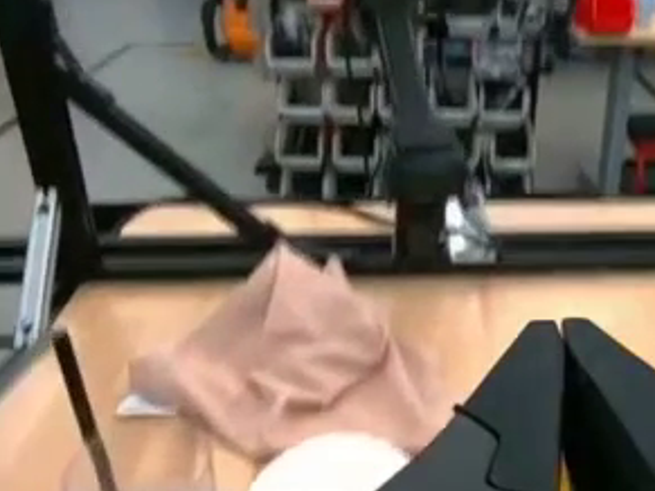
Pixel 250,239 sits 0.793 m from the camera.
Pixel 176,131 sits 3.534 m from the camera.
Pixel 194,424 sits 0.621 m from the camera.
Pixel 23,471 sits 0.595 m from the camera.
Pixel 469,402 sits 0.076 m from the camera.
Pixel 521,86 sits 2.267 m from the camera.
